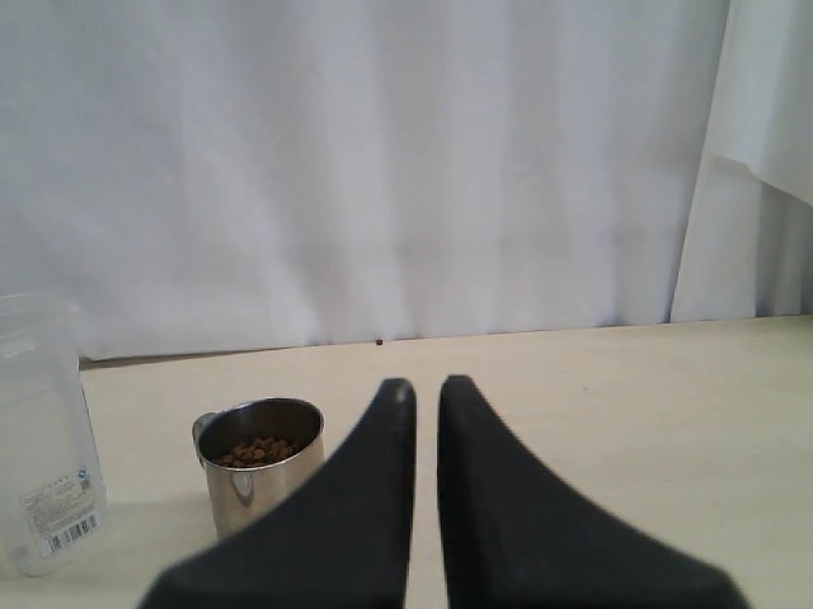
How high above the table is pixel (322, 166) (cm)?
20.7 centimetres

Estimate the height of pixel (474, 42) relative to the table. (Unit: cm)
32.1 centimetres

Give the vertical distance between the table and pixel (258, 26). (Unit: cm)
34.3 centimetres

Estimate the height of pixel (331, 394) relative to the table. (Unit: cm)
0.0 centimetres

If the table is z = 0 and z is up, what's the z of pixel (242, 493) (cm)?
6.1 centimetres

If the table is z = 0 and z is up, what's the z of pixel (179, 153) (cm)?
22.7 centimetres

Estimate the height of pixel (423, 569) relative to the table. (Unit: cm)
0.0 centimetres

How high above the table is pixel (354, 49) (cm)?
32.0 centimetres

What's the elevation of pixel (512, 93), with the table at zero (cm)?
27.1 centimetres

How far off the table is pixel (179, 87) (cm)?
29.1 centimetres

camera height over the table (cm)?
30.9 centimetres

